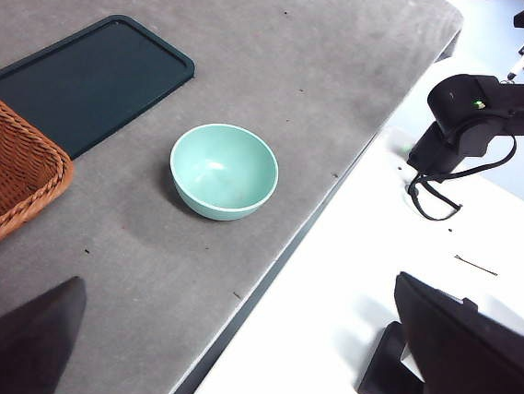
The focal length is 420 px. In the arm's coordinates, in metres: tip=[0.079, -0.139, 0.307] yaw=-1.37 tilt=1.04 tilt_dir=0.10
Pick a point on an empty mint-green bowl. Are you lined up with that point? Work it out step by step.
Empty mint-green bowl: pixel (225, 171)
Where the gripper would land if lowered straight down: below the picture
Error right in the picture ≈ 0.024 m
Error up in the picture ≈ 0.281 m
Picture right, in the arm's axes = (cos(yaw), sin(yaw)) = (cos(-1.37), sin(-1.37)) = (0.199, -0.980)
Picture up, in the arm's axes = (-sin(yaw), cos(yaw)) = (0.980, 0.199)
Move = error right × picture right + error up × picture up = 0.024 × (0.199, -0.980) + 0.281 × (0.980, 0.199) = (0.280, 0.032) m
New position = tip + move = (0.079, -0.139) + (0.280, 0.032) = (0.359, -0.107) m
Distance to move = √(0.280² + 0.032²) = 0.282 m
Lined up (within 0.02 m)? 0.282 ≥ 0.02, so no
